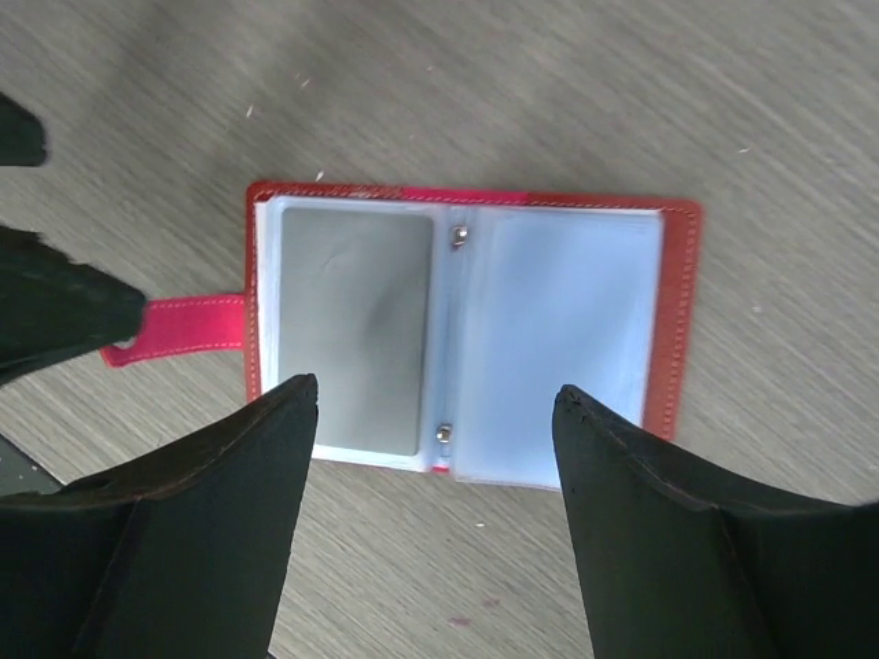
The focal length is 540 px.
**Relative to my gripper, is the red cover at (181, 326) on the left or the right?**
Going by the photo, left.

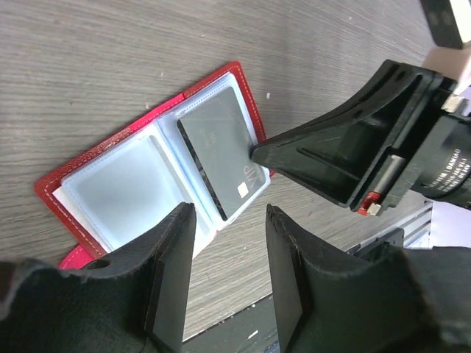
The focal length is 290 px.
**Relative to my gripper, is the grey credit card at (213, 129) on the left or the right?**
Going by the photo, left.

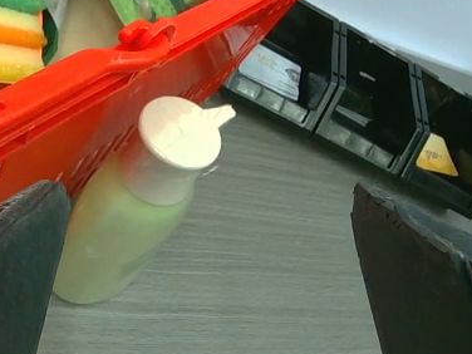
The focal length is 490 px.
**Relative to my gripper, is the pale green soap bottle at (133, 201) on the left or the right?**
Going by the photo, left.

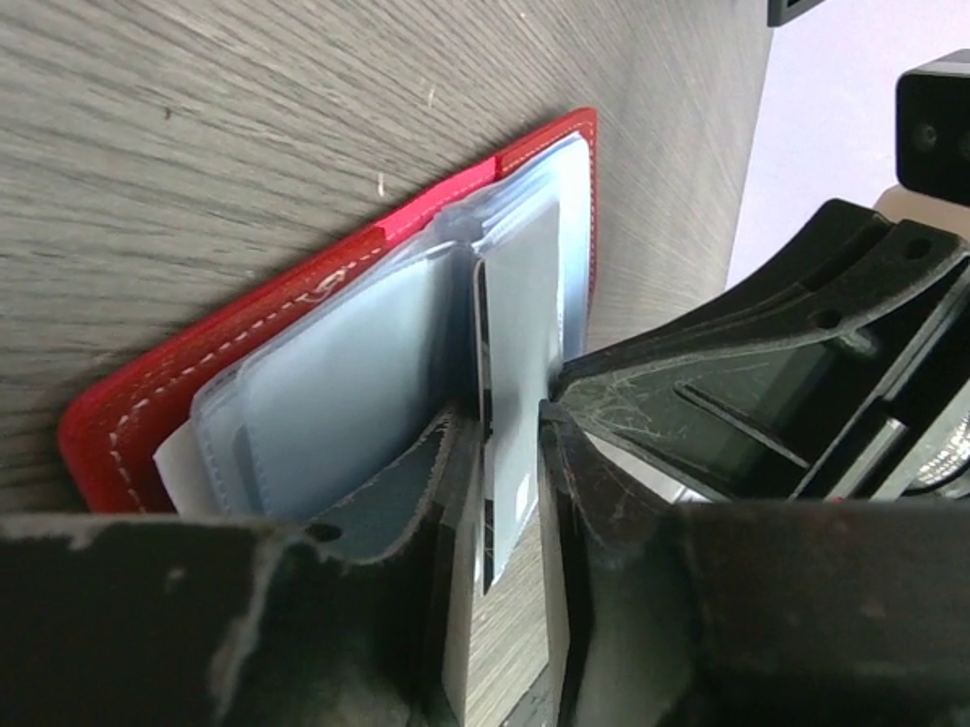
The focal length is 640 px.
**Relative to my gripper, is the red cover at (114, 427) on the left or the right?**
Going by the photo, left.

